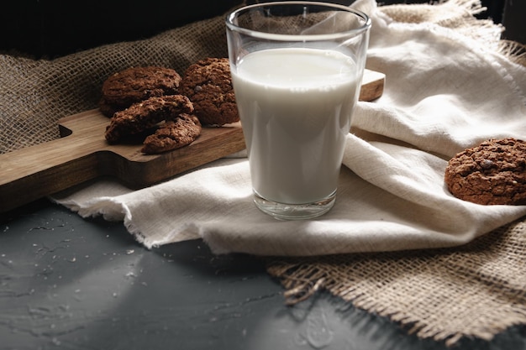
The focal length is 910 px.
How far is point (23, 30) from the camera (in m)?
0.688
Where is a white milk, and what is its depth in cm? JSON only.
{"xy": [296, 120], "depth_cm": 53.2}
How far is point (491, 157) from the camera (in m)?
0.585
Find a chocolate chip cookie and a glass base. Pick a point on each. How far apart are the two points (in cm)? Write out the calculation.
Chocolate chip cookie: pixel (146, 116), depth ≈ 61.0 cm
Glass base: pixel (295, 208), depth ≈ 56.2 cm
Gap across the image ≈ 11.5 cm
Depth gap = 61.0 − 56.2 = 4.8 cm
Total distance = √(gap across the image² + depth gap²) = √(11.5² + 4.8²) = 12.5 cm
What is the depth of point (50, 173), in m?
0.585
